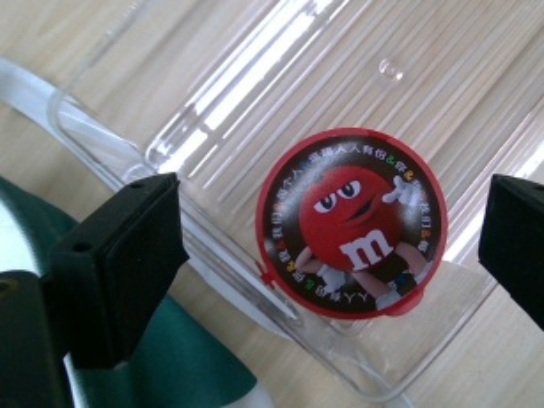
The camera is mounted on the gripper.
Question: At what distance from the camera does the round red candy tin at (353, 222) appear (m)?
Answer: 0.128 meters

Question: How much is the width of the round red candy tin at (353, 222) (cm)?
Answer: 6.3 centimeters

